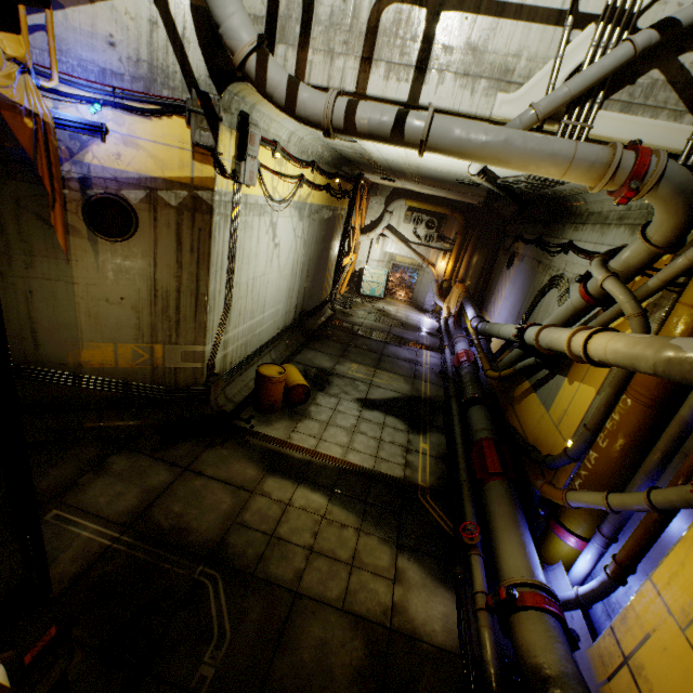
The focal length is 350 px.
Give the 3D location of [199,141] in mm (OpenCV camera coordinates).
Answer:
(-2513, -3514, 5934)

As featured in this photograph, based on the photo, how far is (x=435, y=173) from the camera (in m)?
11.9

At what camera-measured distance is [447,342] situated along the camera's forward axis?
17422mm

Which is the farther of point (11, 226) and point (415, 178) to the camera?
point (415, 178)

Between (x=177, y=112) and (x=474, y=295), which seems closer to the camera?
(x=177, y=112)

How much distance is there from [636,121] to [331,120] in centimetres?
426

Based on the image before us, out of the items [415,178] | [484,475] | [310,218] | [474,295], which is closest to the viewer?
[484,475]

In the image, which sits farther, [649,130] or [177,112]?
[177,112]

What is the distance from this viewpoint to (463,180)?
38.1 feet

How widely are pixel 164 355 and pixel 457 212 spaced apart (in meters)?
19.4

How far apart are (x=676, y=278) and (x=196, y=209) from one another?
8194 millimetres

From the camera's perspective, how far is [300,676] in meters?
4.49

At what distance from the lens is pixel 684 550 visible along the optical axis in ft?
13.9

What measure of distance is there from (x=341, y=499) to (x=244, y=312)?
17.4 feet

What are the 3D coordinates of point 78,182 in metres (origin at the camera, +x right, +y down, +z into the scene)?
(-4.52, -2.77, 5.85)

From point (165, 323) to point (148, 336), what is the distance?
0.44m

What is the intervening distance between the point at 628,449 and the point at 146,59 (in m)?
9.90

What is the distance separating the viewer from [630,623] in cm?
470

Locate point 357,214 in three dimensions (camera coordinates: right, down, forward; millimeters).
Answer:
(671, -7760, 20438)

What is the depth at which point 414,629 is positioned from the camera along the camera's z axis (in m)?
5.27

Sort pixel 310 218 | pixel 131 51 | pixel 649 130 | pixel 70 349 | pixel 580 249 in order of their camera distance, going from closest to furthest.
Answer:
pixel 649 130
pixel 131 51
pixel 70 349
pixel 580 249
pixel 310 218

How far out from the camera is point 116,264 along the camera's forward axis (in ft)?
21.5

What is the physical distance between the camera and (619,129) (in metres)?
4.87
